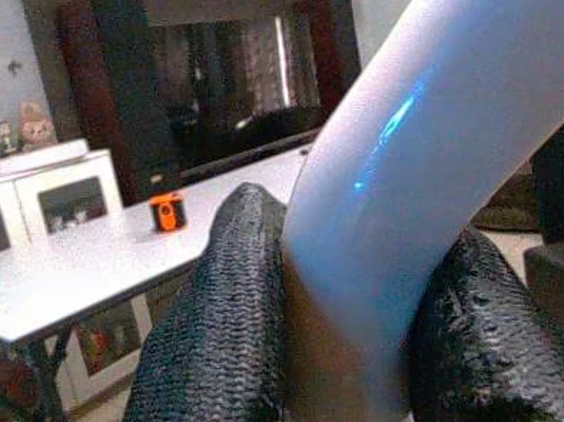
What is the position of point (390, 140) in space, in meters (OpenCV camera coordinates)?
(0.013, -0.008, 0.068)

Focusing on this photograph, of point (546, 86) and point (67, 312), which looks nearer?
point (546, 86)

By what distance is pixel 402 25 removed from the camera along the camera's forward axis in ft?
0.239

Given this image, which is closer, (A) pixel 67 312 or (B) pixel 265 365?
(B) pixel 265 365

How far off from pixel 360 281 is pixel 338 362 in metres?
0.012

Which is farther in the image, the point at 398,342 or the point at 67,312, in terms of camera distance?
the point at 67,312

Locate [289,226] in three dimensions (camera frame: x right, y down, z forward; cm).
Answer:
(0.1, 0.2, 7.7)

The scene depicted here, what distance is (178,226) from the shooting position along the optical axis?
123.5 centimetres

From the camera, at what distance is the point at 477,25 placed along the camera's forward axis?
6.4 cm

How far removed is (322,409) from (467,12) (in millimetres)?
54

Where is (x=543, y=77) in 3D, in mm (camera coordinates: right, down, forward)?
(30, -15, 66)

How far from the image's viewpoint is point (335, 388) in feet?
0.254

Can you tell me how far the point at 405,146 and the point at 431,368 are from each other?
25 millimetres

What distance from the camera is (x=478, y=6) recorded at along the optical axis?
6.4 cm

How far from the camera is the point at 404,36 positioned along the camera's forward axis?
7.1 centimetres

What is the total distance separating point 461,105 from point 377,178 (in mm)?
13

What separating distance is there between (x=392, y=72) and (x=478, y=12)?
12 millimetres

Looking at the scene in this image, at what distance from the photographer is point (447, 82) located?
0.216 ft

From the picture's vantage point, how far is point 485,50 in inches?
2.54

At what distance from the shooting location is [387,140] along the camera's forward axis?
0.224 feet
